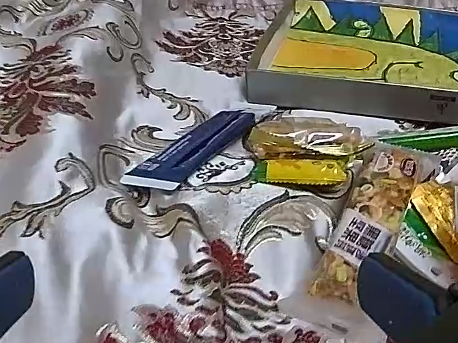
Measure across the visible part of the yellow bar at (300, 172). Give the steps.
True size ≈ 6.1 cm
Edge pixels: (256, 169), (350, 177)
Size in the image = sqrt((350 - 256)^2 + (177 - 169)^2) = 94 px
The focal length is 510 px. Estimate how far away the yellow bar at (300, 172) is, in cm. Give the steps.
Depth = focal length * true size / size in the image = 510 * 6.1 / 94 = 33.1 cm
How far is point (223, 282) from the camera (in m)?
0.27
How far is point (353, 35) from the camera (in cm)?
62.0
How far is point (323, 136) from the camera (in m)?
0.35
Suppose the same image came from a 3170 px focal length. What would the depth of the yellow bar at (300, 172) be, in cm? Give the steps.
Depth = focal length * true size / size in the image = 3170 * 6.1 / 94 = 205.7 cm
